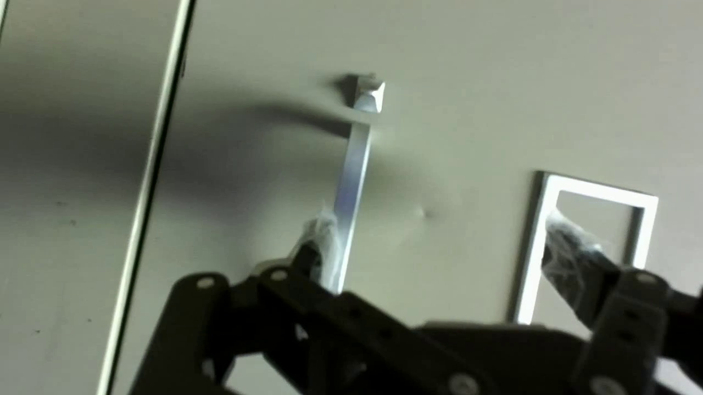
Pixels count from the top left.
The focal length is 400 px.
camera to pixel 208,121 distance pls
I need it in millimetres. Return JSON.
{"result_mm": 207}

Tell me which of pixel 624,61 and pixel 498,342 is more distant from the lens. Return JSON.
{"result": "pixel 624,61"}

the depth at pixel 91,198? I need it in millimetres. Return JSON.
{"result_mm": 205}

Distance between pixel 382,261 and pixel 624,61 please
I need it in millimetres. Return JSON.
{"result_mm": 161}

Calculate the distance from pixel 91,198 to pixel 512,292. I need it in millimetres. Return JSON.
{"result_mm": 219}

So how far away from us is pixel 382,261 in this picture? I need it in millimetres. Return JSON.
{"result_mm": 206}

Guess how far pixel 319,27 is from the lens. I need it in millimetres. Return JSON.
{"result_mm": 206}

